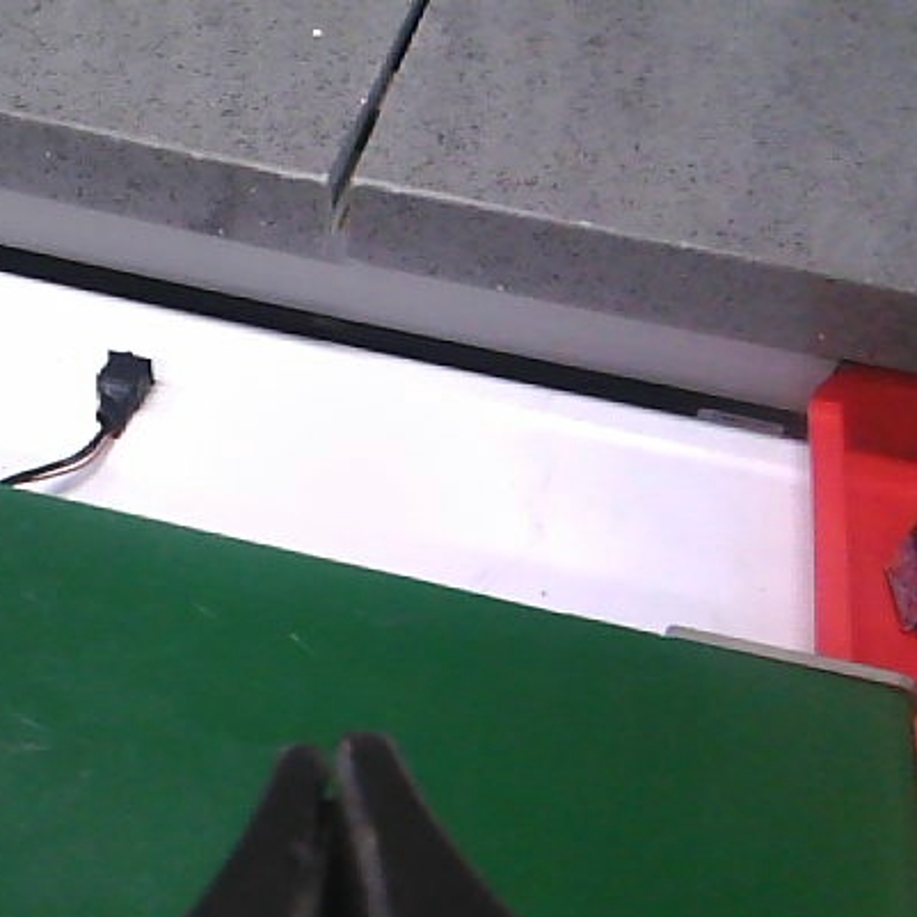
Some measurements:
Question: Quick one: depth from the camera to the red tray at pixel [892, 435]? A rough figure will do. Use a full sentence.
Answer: In camera coordinates, the red tray at pixel [892, 435] has a depth of 49 cm.

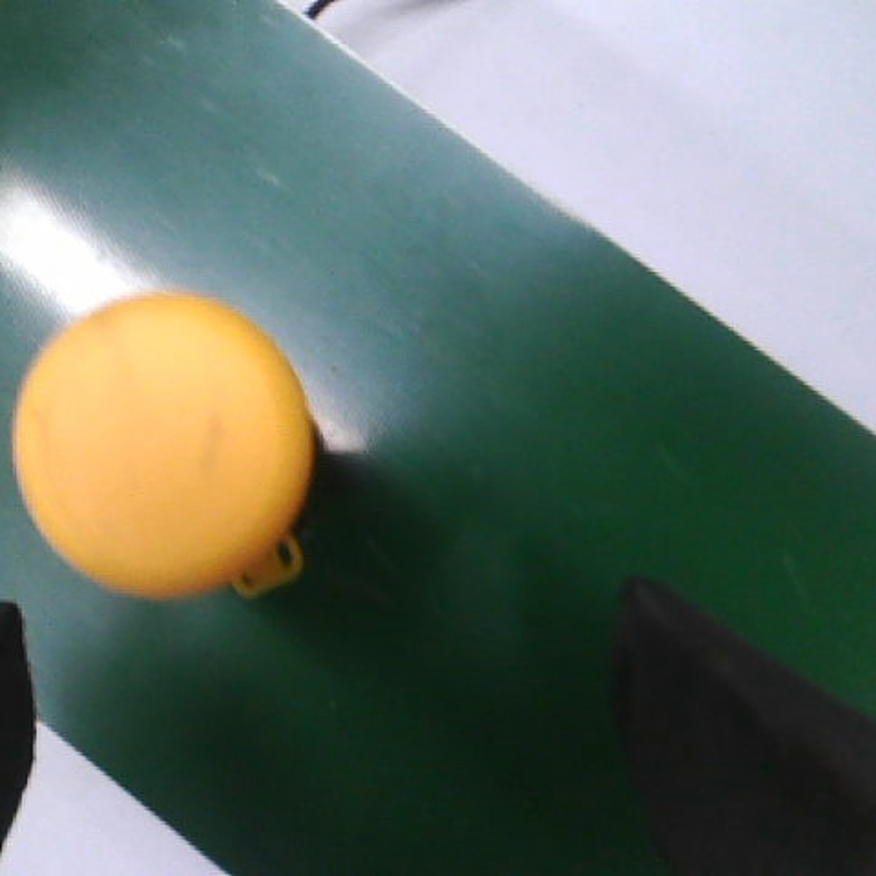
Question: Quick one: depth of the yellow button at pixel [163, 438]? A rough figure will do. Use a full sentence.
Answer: In camera coordinates, the yellow button at pixel [163, 438] has a depth of 11 cm.

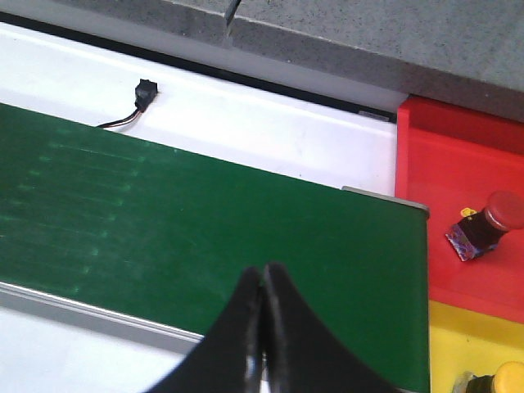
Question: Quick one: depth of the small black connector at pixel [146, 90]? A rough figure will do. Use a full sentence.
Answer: In camera coordinates, the small black connector at pixel [146, 90] has a depth of 47 cm.

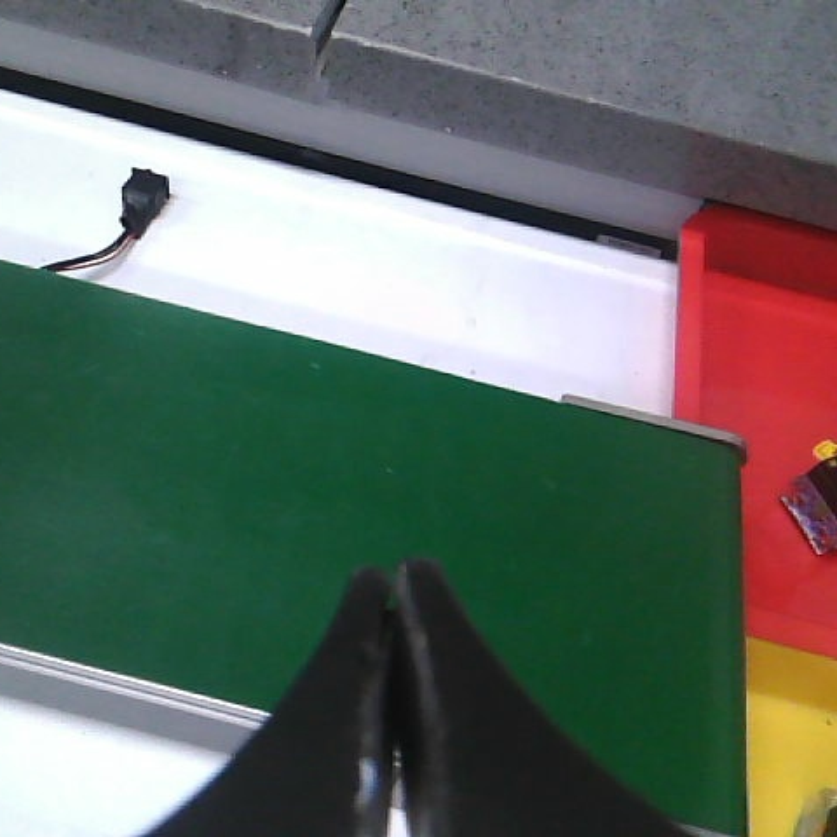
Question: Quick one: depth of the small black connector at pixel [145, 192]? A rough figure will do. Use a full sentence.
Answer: In camera coordinates, the small black connector at pixel [145, 192] has a depth of 47 cm.

